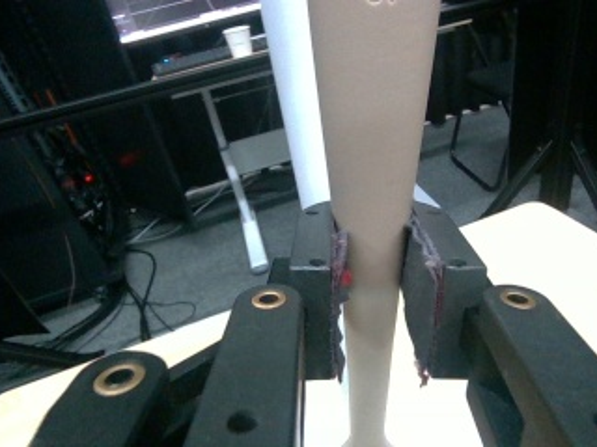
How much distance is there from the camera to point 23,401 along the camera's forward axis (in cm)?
49.4

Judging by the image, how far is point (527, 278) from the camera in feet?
1.563

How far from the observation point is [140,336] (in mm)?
1358

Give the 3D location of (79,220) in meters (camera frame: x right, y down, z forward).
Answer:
(-0.737, -0.009, 1.429)

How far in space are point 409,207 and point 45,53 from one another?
72.15 inches

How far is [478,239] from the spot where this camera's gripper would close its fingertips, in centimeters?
50.2

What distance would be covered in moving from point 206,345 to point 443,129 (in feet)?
6.787

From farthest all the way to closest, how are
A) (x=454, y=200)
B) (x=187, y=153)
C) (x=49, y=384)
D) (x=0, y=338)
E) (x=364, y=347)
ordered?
(x=187, y=153) → (x=454, y=200) → (x=0, y=338) → (x=49, y=384) → (x=364, y=347)

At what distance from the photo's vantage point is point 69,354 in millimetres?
1227

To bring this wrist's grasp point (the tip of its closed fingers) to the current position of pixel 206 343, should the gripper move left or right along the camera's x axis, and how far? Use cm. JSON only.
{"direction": "left", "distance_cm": 13.2}

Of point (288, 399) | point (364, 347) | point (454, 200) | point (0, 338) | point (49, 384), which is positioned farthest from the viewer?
point (454, 200)

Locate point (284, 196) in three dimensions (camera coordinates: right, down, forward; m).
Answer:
(-0.062, -0.128, 1.935)

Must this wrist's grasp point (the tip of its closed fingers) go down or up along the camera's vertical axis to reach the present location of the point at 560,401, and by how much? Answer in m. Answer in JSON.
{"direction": "down", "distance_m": 0.021}

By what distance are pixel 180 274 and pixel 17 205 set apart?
0.556 m

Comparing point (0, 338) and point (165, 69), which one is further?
point (0, 338)

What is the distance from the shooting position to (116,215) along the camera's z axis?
183.2 centimetres

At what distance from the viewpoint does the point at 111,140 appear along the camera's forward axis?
171.6 cm

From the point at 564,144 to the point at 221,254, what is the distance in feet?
4.281

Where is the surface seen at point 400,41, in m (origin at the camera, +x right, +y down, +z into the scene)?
(0.017, -0.030, 0.065)

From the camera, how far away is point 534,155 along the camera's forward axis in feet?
4.334

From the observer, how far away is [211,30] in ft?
4.936

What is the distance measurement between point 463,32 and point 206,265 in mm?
1735

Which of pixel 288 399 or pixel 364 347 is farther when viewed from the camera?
pixel 364 347

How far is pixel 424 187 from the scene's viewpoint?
178.5 centimetres

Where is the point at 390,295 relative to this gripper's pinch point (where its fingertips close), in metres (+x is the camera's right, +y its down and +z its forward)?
(0.005, 0.017, -0.005)

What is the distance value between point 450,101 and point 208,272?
1624 mm

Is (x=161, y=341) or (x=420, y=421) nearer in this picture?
(x=420, y=421)
